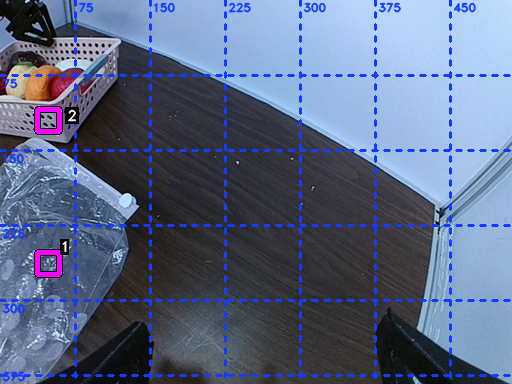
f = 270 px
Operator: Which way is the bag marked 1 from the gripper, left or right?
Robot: Left
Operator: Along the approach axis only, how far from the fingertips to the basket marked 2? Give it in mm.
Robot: 242 millimetres
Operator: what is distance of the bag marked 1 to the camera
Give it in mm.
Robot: 231 millimetres
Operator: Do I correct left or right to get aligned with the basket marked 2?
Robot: Left
